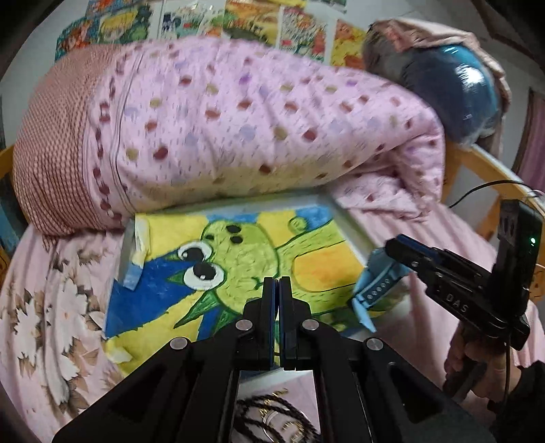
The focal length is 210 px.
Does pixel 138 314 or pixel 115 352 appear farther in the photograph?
pixel 138 314

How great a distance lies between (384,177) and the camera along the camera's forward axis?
15.53 inches

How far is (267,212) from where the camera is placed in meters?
0.35

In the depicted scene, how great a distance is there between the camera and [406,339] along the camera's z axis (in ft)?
0.68

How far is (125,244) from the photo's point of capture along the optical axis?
236mm

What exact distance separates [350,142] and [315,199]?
142mm

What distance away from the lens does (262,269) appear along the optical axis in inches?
10.93

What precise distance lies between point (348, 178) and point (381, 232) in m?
0.13

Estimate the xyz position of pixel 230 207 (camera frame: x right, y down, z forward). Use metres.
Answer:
(-0.069, -0.036, 0.333)

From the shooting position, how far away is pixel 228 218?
1.092 feet

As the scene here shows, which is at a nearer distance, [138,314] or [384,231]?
[138,314]

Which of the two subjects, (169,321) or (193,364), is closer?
(193,364)

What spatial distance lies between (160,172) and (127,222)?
4.21 inches

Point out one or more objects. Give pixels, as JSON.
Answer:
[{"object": "bed", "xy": [50, 323]}]

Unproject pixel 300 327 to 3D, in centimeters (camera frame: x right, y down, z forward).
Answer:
(1.1, 4.0, 7.8)

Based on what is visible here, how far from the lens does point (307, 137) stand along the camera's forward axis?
0.825 ft

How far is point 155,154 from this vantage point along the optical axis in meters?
0.21

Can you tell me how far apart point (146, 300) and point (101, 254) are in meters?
0.14
